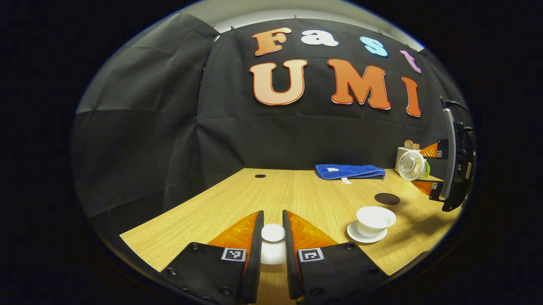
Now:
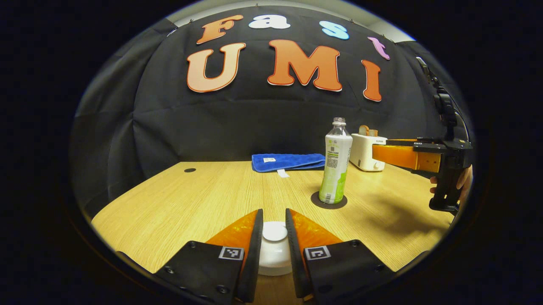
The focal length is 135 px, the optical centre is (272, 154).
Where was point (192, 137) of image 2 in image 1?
[261, 146]
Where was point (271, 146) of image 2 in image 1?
[332, 158]
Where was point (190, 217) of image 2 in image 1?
hidden
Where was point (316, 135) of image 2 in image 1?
[370, 148]
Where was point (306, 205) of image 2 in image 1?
[373, 204]
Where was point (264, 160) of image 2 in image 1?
[328, 169]
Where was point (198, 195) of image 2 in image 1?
[283, 198]
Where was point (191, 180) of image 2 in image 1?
[268, 184]
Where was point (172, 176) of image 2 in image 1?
[245, 181]
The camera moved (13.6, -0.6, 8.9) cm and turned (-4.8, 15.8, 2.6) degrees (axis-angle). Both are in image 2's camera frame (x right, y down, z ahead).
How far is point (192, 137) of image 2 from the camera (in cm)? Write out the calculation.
In image 1: (261, 146)
Lens distortion: too large to triangulate
Depth by eye ≈ 57.9 cm
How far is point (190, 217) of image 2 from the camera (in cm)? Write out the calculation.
In image 1: hidden, so can't triangulate
Depth by eye ≈ 22.7 cm
